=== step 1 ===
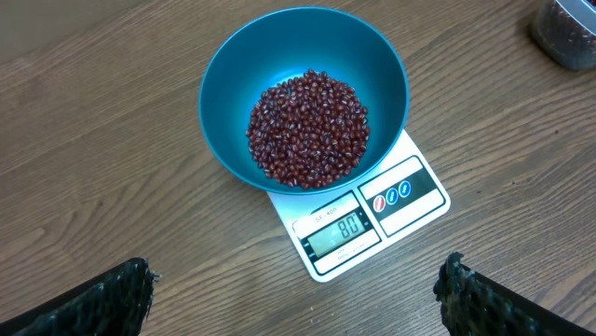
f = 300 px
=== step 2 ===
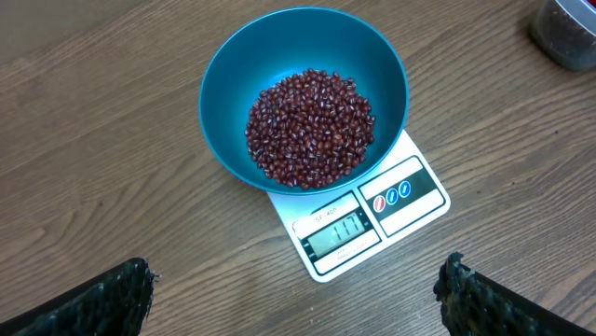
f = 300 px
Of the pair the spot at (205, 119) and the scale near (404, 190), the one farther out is the scale near (404, 190).
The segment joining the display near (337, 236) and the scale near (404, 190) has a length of 8 cm.
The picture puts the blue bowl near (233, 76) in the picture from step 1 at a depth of 28 cm.
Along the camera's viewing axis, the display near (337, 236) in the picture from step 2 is 29 cm out.
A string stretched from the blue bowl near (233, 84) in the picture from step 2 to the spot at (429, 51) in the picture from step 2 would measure 24 cm.
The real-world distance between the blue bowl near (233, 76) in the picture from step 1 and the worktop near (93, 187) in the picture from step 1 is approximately 22 cm.
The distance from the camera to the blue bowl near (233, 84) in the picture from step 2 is 28 cm.
